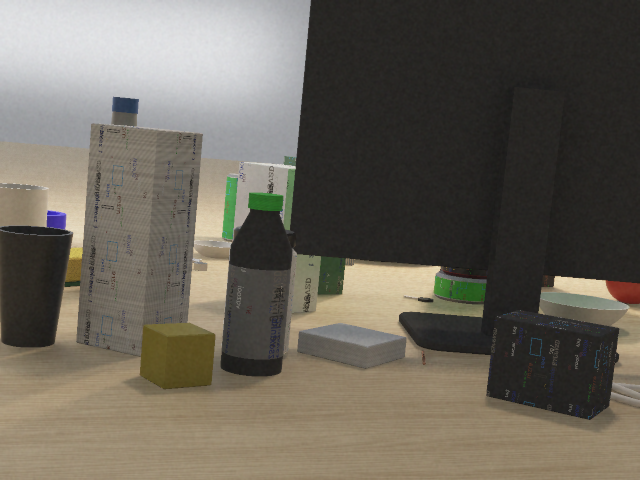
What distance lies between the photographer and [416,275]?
5.183ft

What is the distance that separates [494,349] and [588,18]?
0.427 meters

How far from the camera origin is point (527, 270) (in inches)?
42.11

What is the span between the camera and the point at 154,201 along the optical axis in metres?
0.862

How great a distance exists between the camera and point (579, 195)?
3.579ft

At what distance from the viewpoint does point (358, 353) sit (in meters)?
0.913

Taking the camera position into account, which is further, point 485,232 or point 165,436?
point 485,232

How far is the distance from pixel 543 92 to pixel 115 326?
510 millimetres

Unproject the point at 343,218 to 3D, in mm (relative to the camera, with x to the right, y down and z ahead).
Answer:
(26, -24, 1076)

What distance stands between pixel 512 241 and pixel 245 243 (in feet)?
1.162

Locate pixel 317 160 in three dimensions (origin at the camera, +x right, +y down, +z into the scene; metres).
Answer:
(-0.003, -0.086, 1.067)

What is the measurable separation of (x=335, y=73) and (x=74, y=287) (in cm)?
41.2

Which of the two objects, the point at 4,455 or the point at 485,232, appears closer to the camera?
the point at 4,455

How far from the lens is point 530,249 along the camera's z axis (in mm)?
1067

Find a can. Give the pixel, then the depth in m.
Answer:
(459, 289), 1.339 m

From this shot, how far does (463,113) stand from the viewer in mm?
1072

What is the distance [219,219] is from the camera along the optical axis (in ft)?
7.189

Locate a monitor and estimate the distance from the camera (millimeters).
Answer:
(473, 145), 1077 millimeters

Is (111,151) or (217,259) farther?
(217,259)
